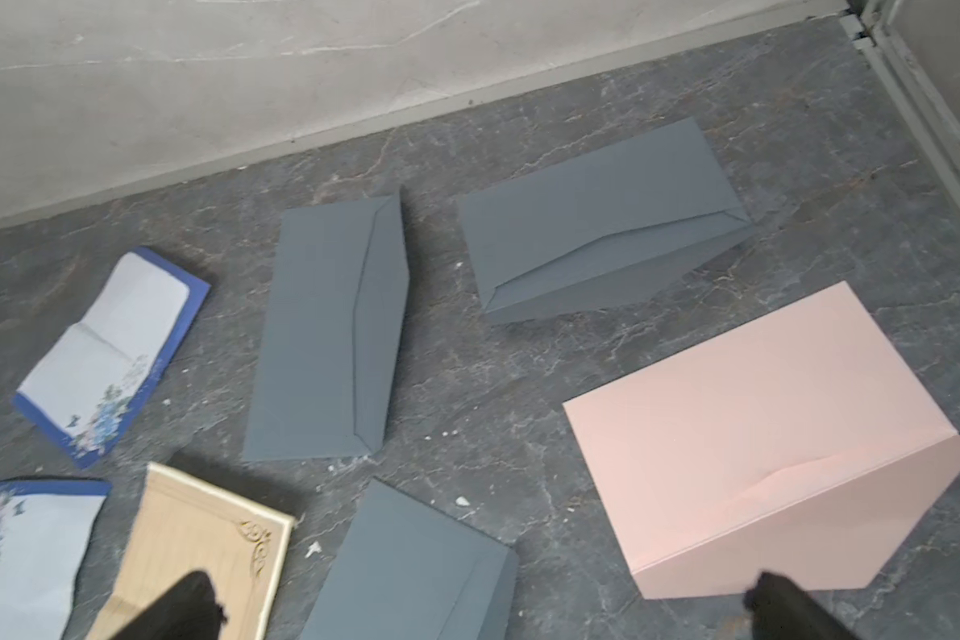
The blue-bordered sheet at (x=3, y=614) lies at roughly 16.1 inches from the camera.
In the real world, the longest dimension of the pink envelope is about 8.7 inches.
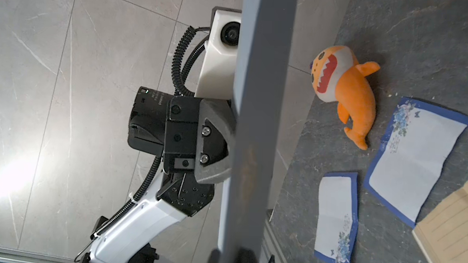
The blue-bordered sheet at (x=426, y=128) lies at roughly 16.4 inches from the camera.
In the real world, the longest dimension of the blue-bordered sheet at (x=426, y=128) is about 6.7 inches.
